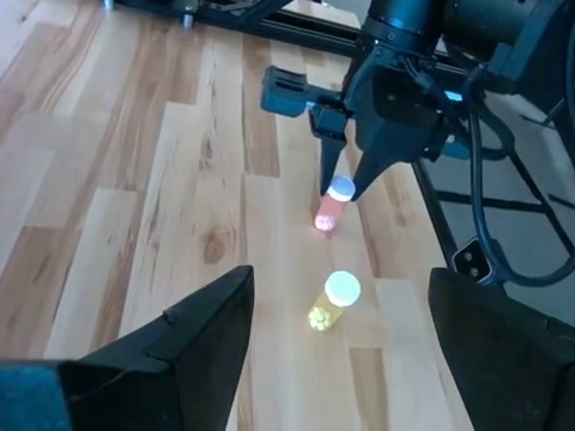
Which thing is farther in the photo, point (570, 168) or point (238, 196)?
point (570, 168)

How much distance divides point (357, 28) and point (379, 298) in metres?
0.52

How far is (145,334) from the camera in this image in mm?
67

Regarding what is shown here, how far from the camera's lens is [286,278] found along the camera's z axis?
35.8 cm

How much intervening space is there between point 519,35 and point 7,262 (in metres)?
0.40

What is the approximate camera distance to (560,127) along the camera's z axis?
249.2 centimetres

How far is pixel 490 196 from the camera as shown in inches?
75.80

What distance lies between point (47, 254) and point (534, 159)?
2.61 m

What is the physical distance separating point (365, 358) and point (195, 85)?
0.38 m

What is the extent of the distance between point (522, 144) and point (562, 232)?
0.71 metres

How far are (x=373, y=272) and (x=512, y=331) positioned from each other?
32.3cm

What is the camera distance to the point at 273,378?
0.981ft

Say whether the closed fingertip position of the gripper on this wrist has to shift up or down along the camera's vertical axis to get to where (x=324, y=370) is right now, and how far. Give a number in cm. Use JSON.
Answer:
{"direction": "down", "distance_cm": 10.6}

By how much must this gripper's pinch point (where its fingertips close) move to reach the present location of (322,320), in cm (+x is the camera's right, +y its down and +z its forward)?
(1.3, 7.0, 22.3)

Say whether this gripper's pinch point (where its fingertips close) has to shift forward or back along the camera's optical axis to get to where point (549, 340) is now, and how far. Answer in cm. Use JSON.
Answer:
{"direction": "back", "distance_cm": 4.6}

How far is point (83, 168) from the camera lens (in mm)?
380

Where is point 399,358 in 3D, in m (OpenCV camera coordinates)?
(0.099, 0.126, 0.334)

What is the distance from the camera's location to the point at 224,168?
1.396 ft

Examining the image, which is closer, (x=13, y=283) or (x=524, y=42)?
(x=524, y=42)

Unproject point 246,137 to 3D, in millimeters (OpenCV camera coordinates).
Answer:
(-48, -93, 465)

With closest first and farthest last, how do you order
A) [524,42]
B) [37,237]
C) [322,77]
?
[524,42] → [37,237] → [322,77]

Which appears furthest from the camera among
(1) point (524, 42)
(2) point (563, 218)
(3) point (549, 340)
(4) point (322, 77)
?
(2) point (563, 218)

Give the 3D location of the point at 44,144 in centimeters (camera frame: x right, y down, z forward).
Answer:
(-23.2, -6.8, 38.7)

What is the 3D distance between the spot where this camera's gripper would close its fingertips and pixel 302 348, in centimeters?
23.0

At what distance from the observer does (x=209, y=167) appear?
0.42 meters

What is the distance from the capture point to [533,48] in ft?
0.77

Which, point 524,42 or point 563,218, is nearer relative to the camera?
point 524,42
